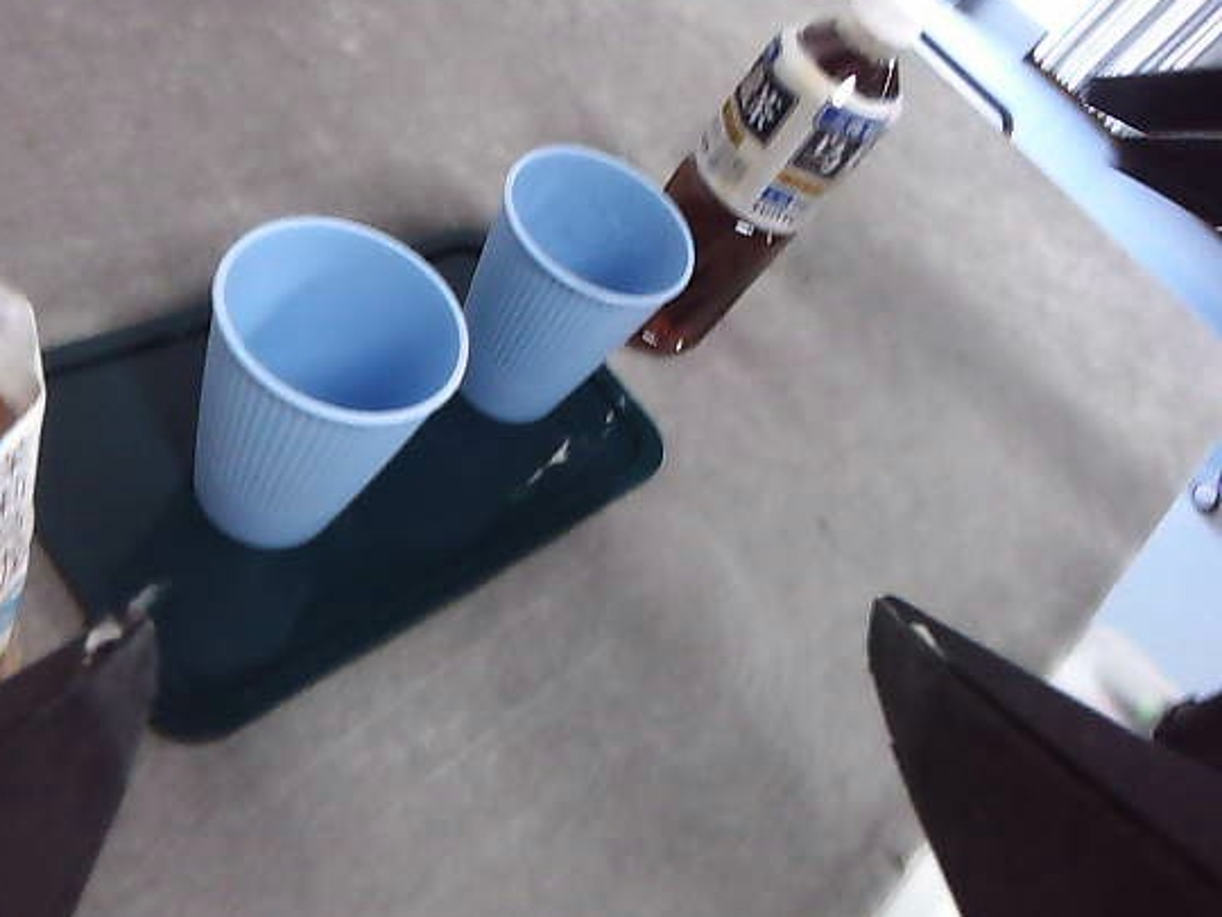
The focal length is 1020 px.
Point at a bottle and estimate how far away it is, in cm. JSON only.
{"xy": [818, 100], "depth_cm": 41.6}
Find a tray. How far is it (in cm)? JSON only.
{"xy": [254, 623], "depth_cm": 37.2}
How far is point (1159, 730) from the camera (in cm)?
53.3
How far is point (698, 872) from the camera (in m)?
0.389
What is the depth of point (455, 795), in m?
0.369
